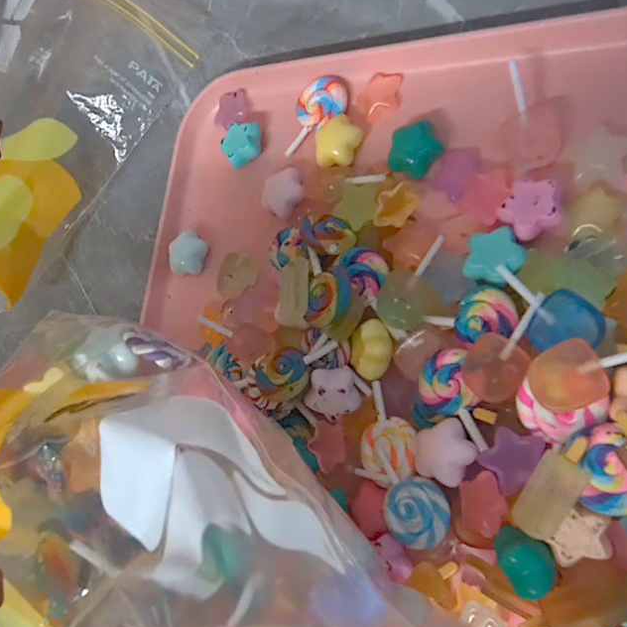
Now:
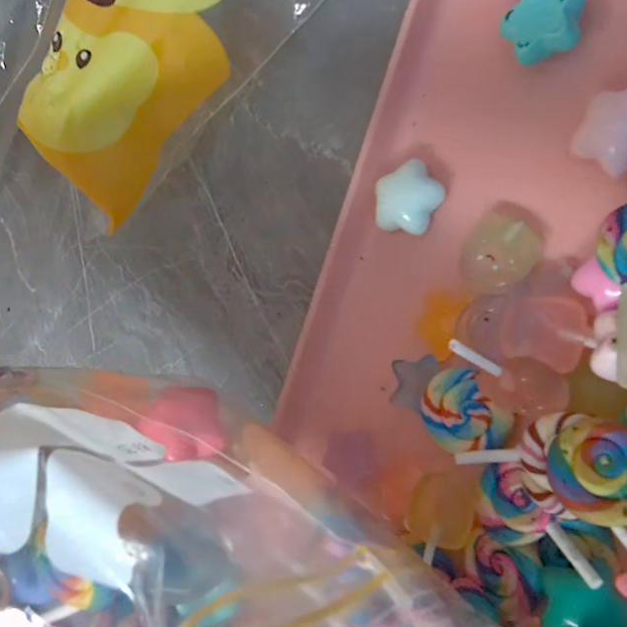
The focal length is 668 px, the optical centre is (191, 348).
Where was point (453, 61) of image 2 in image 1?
[204, 171]
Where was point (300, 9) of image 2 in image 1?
[120, 153]
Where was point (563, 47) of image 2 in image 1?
[251, 155]
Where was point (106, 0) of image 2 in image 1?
out of view
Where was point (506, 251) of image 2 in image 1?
[238, 271]
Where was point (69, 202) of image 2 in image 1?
out of view
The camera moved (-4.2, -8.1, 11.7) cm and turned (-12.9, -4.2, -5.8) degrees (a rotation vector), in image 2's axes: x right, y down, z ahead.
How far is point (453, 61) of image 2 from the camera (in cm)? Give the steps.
Same point in image 1: (204, 171)
Lens distortion: small, but non-square pixels can throw off triangulation
Estimated depth ≈ 22.8 cm
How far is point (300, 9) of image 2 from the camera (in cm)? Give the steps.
Same point in image 1: (120, 153)
Lens distortion: small, but non-square pixels can throw off triangulation
Estimated depth ≈ 26.9 cm
